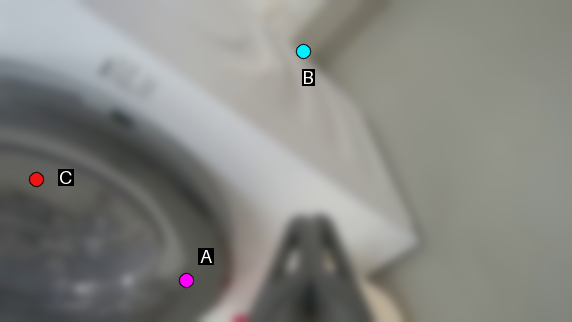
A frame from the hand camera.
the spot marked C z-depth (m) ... 0.41
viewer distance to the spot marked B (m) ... 1.11
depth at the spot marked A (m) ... 0.48
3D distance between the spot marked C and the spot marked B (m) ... 0.86
